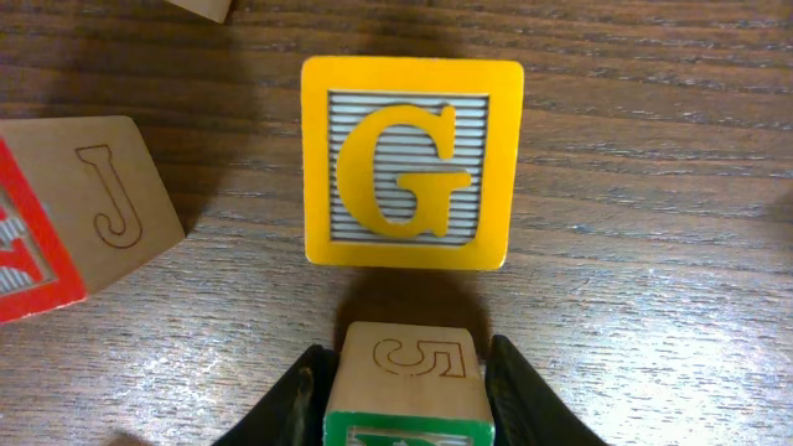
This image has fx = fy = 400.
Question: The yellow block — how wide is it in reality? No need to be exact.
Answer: 3cm.

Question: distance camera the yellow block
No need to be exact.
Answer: 6cm.

